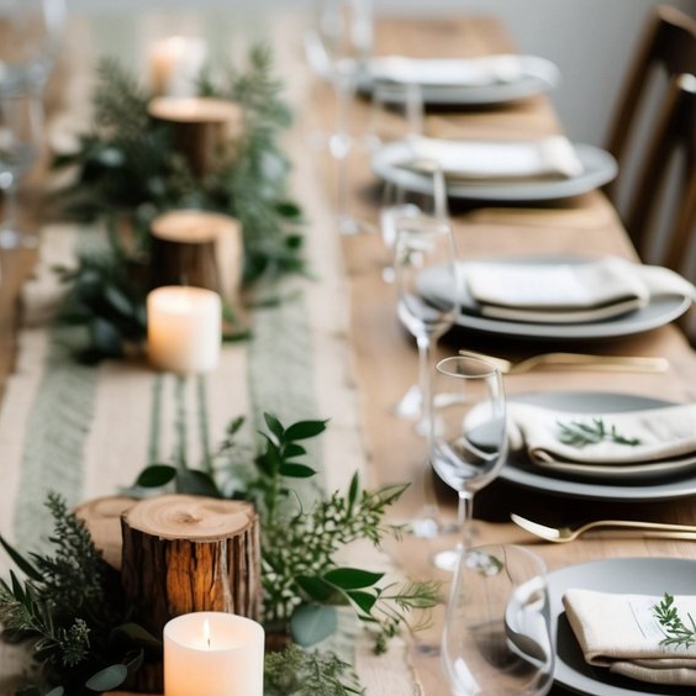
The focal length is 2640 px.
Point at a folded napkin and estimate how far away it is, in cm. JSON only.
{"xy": [568, 288], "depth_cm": 260.4}
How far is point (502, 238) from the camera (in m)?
2.828
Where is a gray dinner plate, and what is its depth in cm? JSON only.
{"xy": [557, 331], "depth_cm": 253.0}
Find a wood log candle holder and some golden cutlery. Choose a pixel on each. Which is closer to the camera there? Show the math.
Wood log candle holder: pixel (179, 560), depth ≈ 198.0 cm
Golden cutlery: pixel (575, 362), depth ≈ 251.7 cm
Depths: 198.0 < 251.7
Closer: wood log candle holder
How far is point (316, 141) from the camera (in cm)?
325.2
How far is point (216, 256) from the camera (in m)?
2.637
